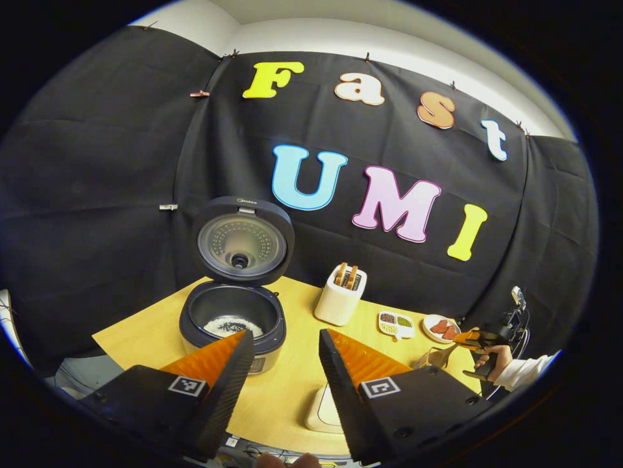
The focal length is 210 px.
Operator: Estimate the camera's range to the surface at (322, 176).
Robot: 881 millimeters
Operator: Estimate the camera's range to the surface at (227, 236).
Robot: 434 millimeters
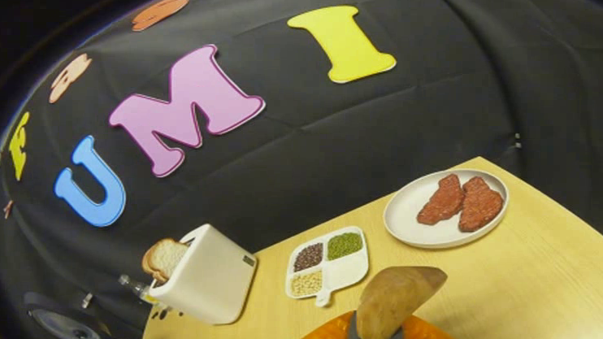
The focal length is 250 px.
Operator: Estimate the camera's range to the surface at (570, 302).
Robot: 82 millimeters
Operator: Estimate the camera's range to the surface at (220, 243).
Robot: 467 millimeters
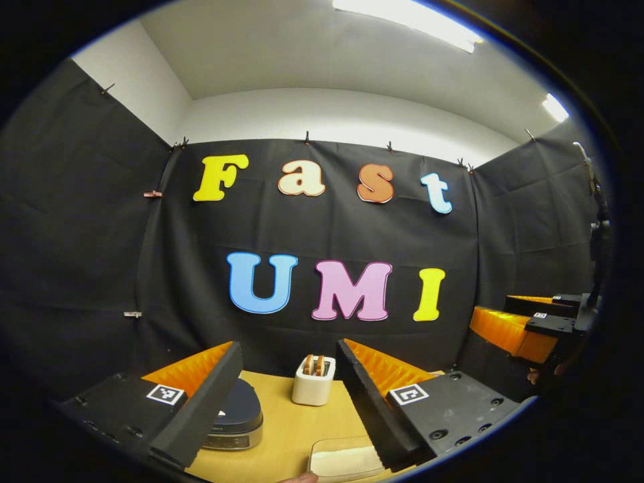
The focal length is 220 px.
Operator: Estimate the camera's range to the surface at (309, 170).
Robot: 1107 millimeters
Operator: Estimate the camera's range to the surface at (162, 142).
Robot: 988 millimeters
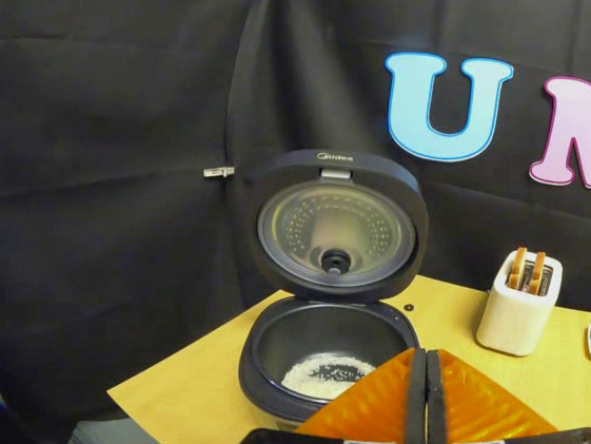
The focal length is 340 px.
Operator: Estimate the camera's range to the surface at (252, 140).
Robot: 1093 millimeters
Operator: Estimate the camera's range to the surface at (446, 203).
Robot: 810 millimeters
